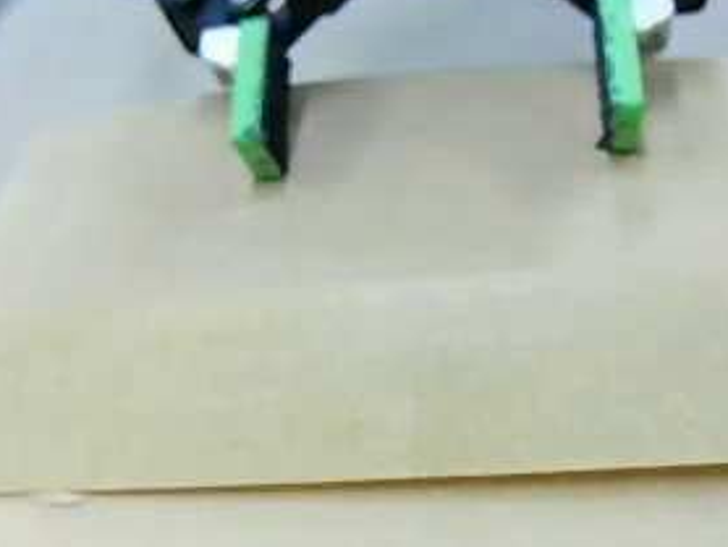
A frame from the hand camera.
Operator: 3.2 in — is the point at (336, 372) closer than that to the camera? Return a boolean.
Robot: False
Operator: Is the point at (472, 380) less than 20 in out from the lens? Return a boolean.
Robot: True
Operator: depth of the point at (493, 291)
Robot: 8.2 in
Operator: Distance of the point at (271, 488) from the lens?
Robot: 7.2 in
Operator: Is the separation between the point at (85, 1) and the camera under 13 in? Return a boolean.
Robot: False
